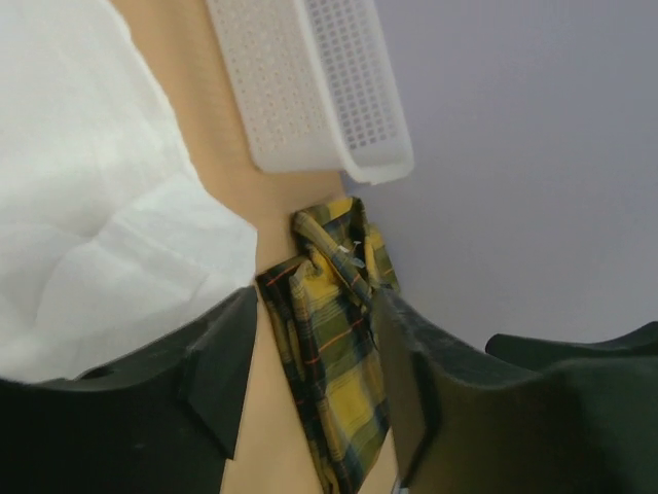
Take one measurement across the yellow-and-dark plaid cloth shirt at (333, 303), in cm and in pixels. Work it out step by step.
Physical span ~ 26.7 cm
Endpoints: (305, 210), (379, 451)
Span in the image = sqrt((379 - 305)**2 + (451 - 210)**2) = 252 px
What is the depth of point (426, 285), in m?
0.603
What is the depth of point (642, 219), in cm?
48.4
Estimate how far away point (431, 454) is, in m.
0.069
